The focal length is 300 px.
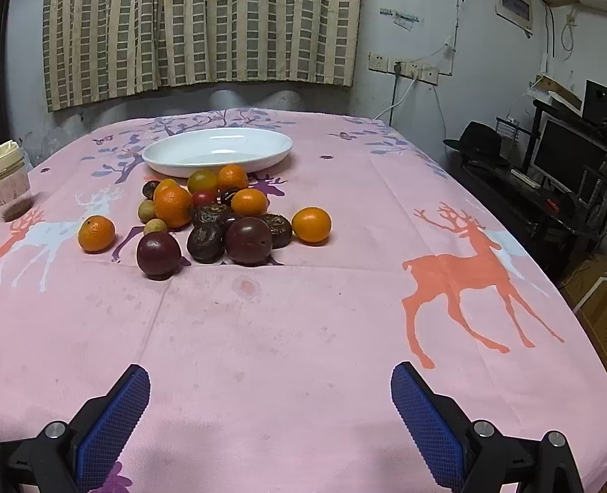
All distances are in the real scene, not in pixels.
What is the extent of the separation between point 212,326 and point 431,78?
1463 mm

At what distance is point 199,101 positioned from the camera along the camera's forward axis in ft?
3.84

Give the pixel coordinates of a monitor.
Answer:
(563, 154)

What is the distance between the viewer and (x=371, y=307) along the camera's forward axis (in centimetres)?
22.8

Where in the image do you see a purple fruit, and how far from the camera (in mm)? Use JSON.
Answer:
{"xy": [157, 255], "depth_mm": 227}

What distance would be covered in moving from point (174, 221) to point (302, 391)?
220mm

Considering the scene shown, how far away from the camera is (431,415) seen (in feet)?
0.24

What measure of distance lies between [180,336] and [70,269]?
16.2cm

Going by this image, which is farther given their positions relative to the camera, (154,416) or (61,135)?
(61,135)

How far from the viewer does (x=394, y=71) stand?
116.2 cm

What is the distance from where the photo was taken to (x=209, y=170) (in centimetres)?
38.2

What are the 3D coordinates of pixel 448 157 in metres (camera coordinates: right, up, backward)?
(0.730, 0.459, -1.350)

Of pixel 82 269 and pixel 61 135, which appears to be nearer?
pixel 82 269

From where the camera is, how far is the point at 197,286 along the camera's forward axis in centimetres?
23.1

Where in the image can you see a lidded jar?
[7, 186]

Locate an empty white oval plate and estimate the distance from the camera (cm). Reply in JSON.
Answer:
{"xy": [217, 151], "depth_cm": 53.4}

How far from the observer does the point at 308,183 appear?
425 millimetres

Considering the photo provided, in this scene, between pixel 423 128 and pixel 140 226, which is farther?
pixel 423 128

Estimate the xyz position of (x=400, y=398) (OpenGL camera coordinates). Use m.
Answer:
(0.037, -0.054, -0.097)

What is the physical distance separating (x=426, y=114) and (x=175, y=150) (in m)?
1.21

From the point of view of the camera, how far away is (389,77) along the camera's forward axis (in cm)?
117.5
